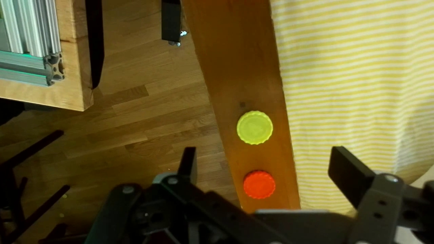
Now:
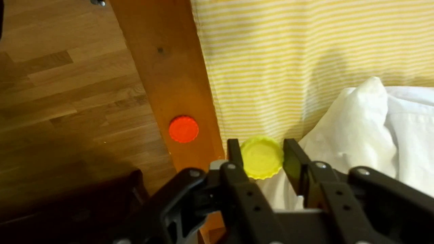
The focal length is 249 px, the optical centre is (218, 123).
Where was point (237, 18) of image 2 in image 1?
[319, 64]
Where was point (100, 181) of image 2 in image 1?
hidden
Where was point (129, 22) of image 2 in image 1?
[214, 79]
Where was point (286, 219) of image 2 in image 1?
on the gripper
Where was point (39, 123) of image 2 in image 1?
[116, 148]
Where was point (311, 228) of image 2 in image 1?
on the gripper
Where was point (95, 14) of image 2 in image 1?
[171, 53]
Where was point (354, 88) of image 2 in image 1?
out of view
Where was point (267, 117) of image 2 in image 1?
hidden
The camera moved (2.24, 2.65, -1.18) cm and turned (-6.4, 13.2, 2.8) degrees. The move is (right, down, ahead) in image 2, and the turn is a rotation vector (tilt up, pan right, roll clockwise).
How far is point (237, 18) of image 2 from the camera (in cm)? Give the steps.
Match in image 1: (319, 64)
Lens distortion: small
With the camera's turn undone = (319, 64) rotated by (6.4, -13.2, -2.8) degrees = (256, 35)
Parallax in x = 256 - 237 = 19 px
Pixels from centre = 256 - 218 = 38 px
Depth = (focal length × move right - pixels from centre × move ahead) / parallax = (249 × 2.24 - 38 × (-1.18)) / 19 = (557.76 - (-44.84)) / 19 = 602.6 / 19 = 31.7 cm
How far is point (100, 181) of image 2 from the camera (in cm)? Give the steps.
Match in image 1: hidden, so can't triangulate
Estimated depth ≈ 145.4 cm
